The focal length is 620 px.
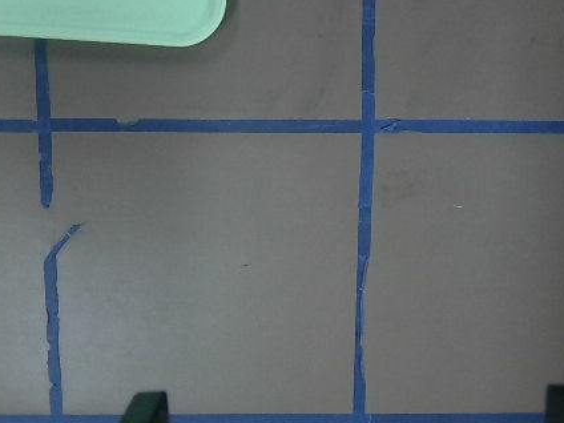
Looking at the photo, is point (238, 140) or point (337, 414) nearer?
point (238, 140)

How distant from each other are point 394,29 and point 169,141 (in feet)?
0.61

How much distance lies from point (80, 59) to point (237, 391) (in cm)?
27.8

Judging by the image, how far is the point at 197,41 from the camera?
0.44 metres

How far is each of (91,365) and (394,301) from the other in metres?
0.24

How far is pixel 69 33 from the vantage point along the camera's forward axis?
44.3cm

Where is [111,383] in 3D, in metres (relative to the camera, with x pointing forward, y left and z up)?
(0.489, 0.131, -0.133)

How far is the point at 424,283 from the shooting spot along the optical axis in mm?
474

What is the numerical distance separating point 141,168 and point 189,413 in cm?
19.4

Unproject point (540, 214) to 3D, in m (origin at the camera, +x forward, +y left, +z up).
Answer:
(0.464, -0.197, -0.003)

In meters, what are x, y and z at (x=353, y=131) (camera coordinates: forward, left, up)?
(0.456, -0.053, 0.060)

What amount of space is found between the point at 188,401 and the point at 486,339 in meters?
0.24

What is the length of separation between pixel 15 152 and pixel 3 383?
0.18 meters

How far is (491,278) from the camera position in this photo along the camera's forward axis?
47.3 centimetres

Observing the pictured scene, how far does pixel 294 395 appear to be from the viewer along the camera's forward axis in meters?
0.49

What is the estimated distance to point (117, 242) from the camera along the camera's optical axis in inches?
18.59

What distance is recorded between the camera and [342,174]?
1.514 feet

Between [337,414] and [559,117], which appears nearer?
[559,117]

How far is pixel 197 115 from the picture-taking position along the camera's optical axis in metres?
0.46

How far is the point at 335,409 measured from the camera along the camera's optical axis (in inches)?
19.30
